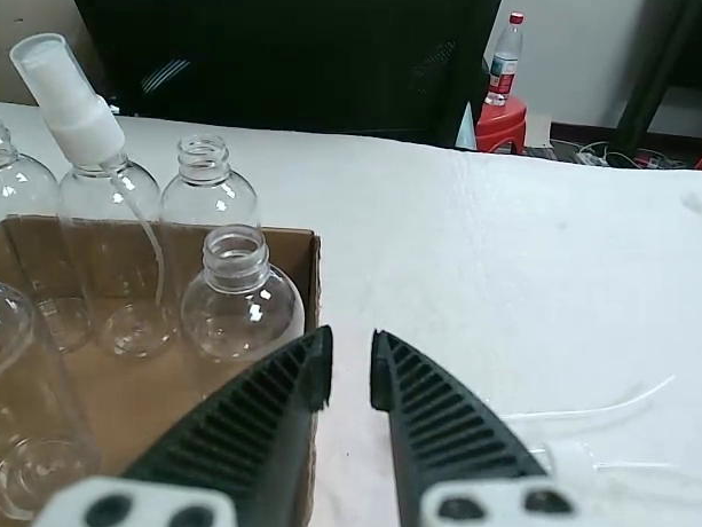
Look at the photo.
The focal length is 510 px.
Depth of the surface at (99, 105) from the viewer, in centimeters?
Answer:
18.5 centimeters
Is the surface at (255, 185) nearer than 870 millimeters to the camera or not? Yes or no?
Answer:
yes
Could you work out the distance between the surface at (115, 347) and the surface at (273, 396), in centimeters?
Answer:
18.0 centimeters
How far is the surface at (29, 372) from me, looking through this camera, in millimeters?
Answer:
168 millimeters
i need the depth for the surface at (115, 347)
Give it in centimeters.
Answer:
25.5 centimeters
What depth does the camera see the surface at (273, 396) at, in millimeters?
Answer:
104 millimeters
